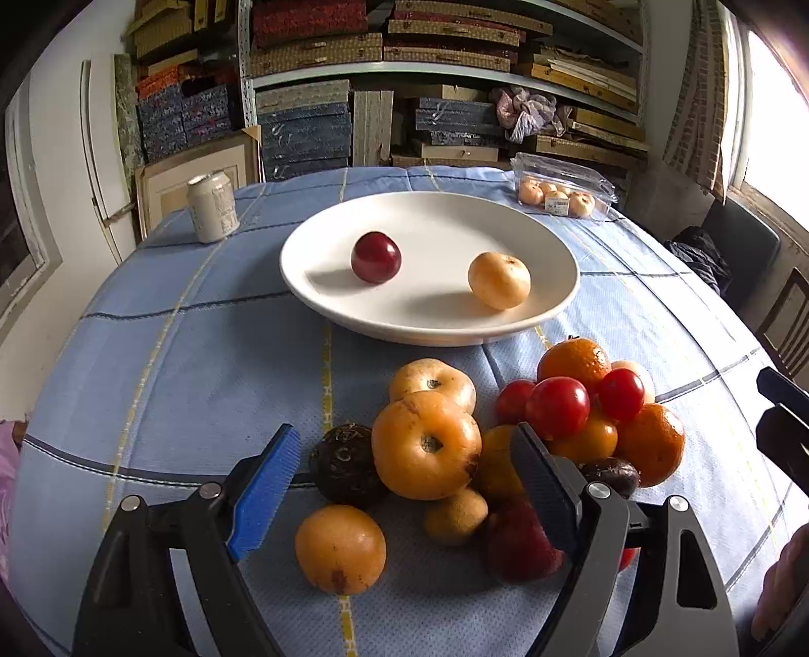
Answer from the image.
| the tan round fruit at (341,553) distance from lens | 10 cm. |
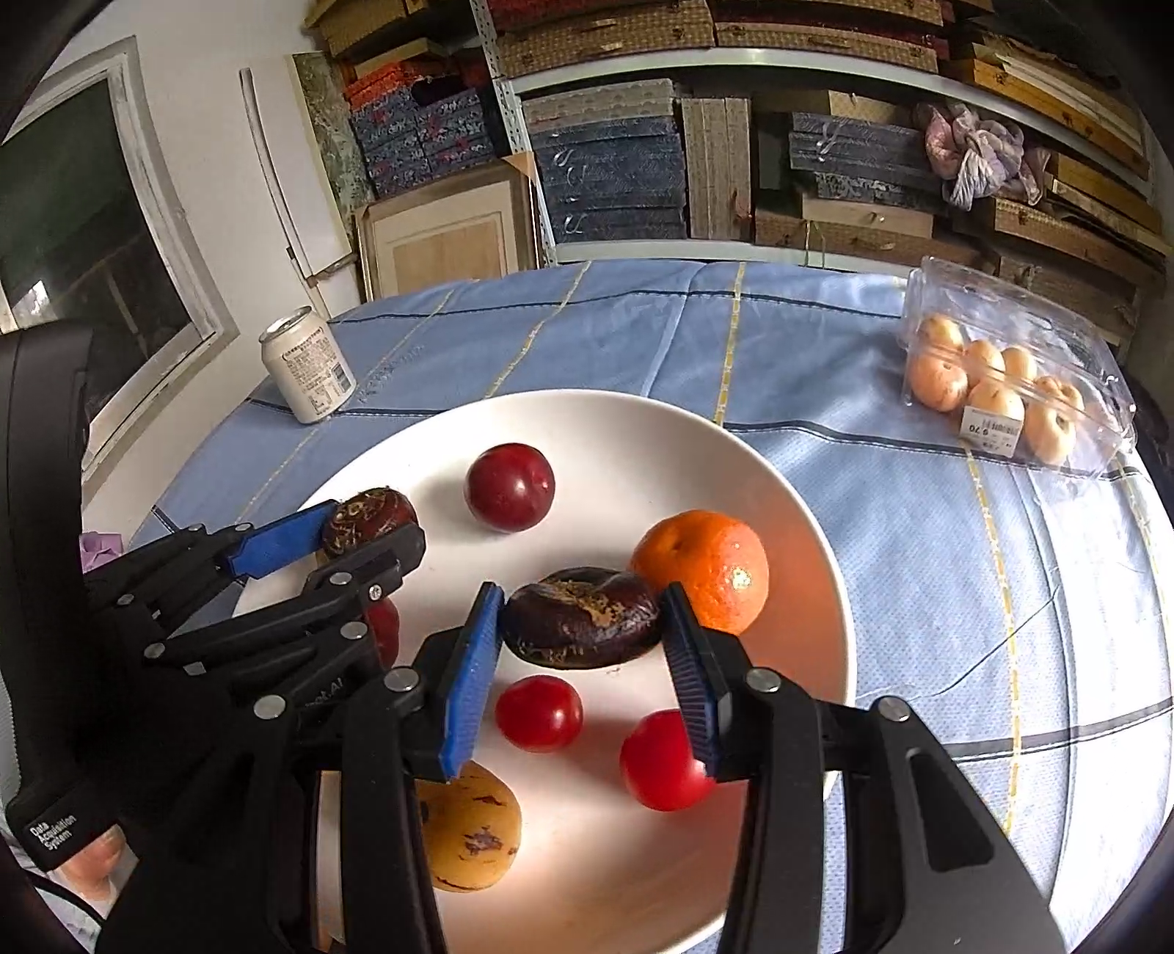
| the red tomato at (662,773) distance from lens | 10 cm. |
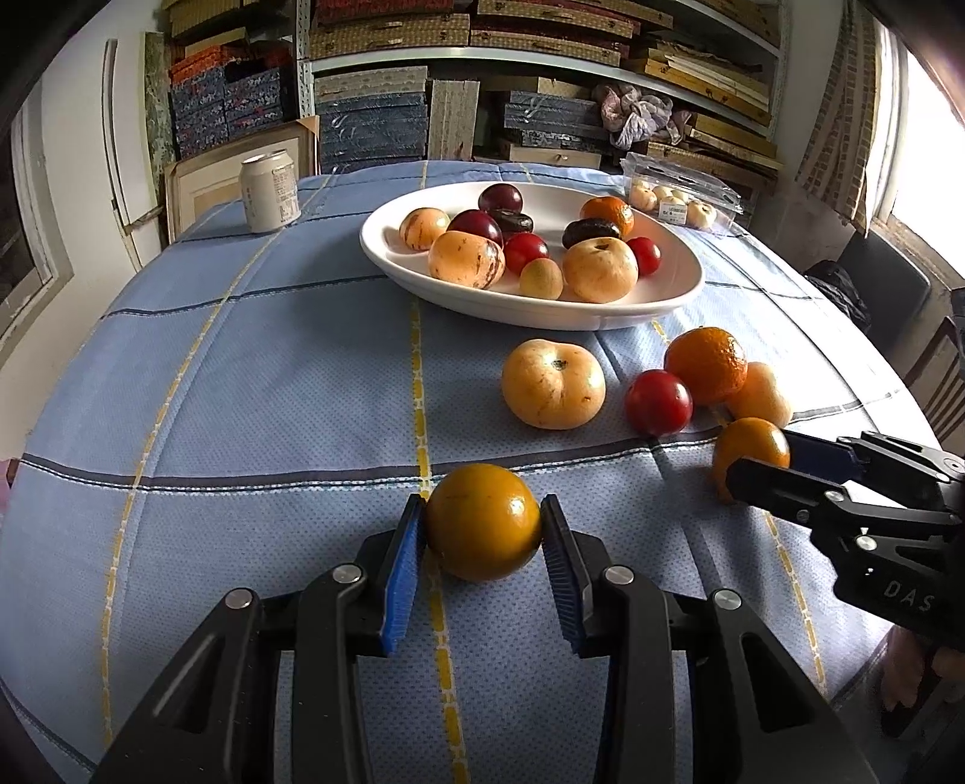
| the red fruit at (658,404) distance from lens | 15 cm. |
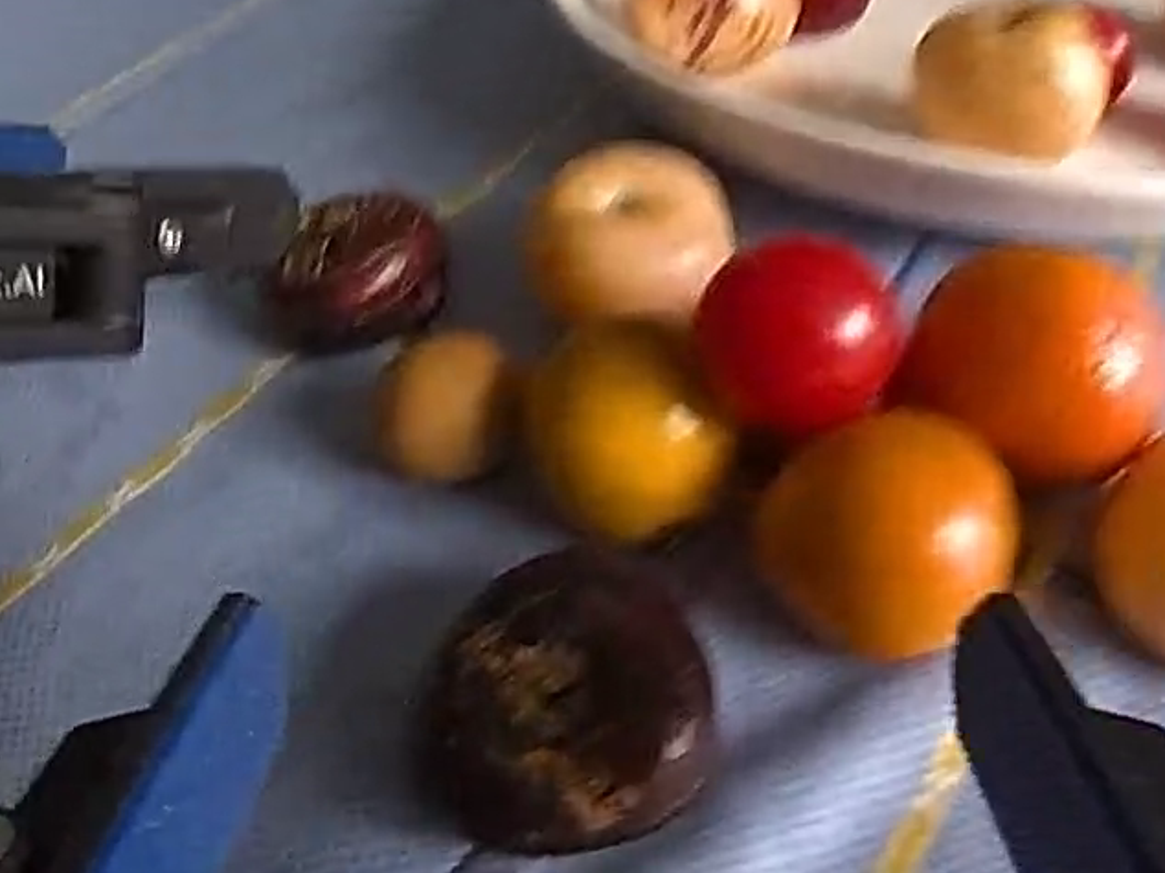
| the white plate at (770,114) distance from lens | 23 cm. |
